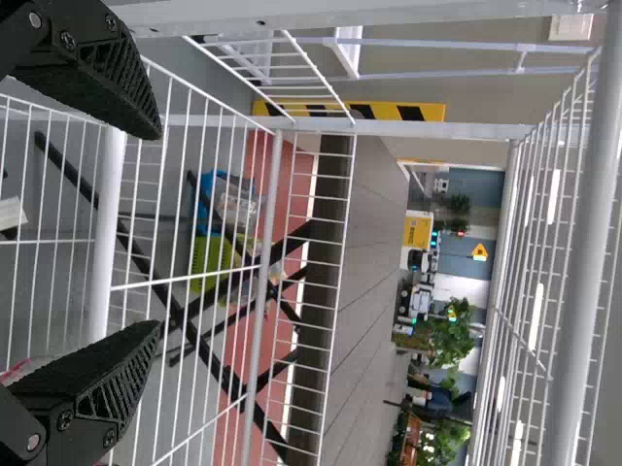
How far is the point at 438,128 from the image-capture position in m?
0.420

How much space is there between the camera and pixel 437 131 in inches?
16.56

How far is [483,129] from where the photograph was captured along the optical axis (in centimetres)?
40.4

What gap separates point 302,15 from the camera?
20.2 cm

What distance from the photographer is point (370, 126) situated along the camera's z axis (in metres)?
0.444

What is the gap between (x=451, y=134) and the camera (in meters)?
0.415
